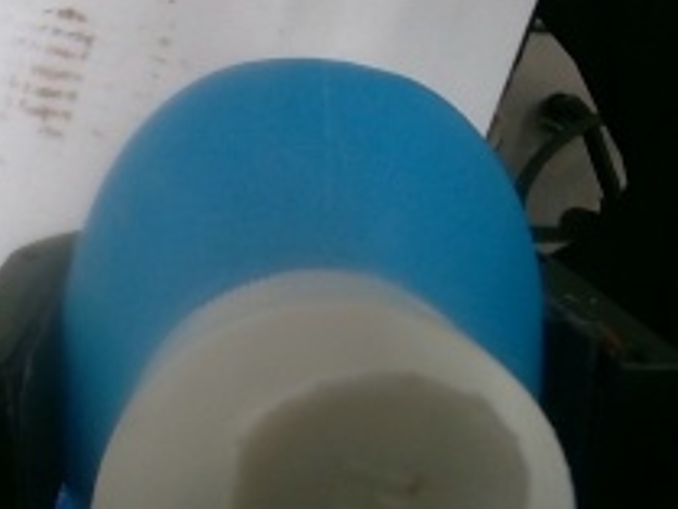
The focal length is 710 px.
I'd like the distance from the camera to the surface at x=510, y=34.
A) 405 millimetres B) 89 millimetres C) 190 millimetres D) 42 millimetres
A
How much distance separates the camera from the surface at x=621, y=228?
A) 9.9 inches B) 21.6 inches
B
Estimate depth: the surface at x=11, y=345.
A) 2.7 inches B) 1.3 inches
A
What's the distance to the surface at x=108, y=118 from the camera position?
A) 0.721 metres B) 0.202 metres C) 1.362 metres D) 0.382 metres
D
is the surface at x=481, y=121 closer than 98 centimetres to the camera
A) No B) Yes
B
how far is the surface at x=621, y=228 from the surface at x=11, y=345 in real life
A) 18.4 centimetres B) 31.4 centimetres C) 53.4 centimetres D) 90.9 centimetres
C
